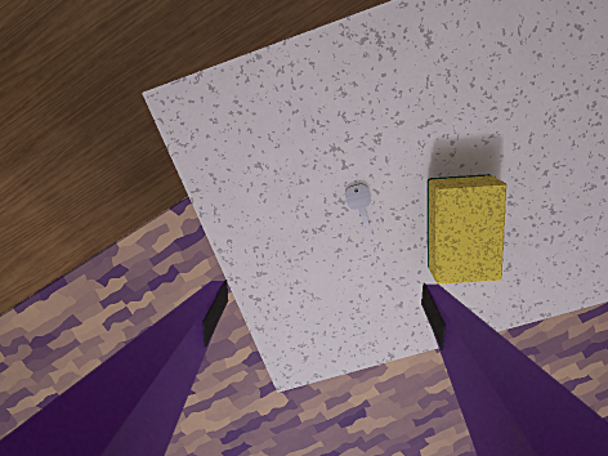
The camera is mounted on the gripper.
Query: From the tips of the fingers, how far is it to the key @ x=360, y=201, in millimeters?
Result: 208
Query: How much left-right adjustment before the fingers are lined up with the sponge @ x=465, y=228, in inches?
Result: 4.8 to the right
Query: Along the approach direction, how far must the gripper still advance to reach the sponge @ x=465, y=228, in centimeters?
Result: 17.0
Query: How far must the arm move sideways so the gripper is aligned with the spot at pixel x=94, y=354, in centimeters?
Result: 25.4 to the left
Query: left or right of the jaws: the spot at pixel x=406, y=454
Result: right
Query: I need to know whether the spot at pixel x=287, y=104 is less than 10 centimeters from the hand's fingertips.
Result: nope
